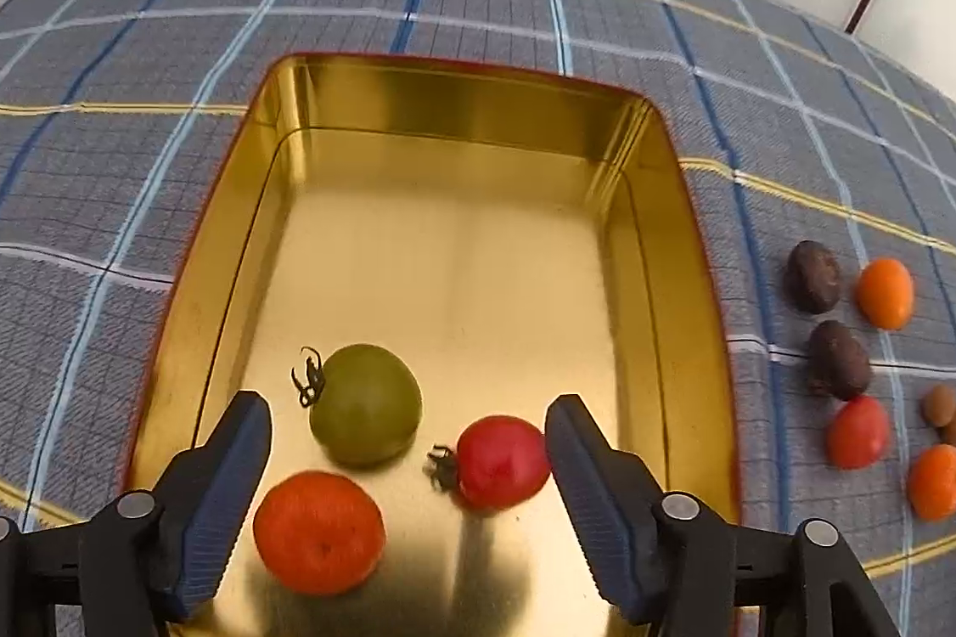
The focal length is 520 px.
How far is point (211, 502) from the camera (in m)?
0.078
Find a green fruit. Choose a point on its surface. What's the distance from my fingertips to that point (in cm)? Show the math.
Where the fingertips would meet: pixel (404, 400), depth: about 13.1 cm
Green fruit: pixel (362, 392), depth: about 15.3 cm
Ahead = object depth - fingertip depth = 15.3 - 13.1 = 2.2 cm
Right of the fingertips: about -1.3 cm
Down from the fingertips: about 0.4 cm
Straight-line distance = sqrt(ahead^2 + right^2 + down^2) = sqrt(2.2^2 + (-1.3)^2 + 0.4^2) = 2.6 cm
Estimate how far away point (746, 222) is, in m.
0.239
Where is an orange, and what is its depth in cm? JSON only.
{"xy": [316, 527], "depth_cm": 13.2}
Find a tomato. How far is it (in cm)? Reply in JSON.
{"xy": [499, 465], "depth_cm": 14.8}
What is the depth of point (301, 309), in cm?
20.4
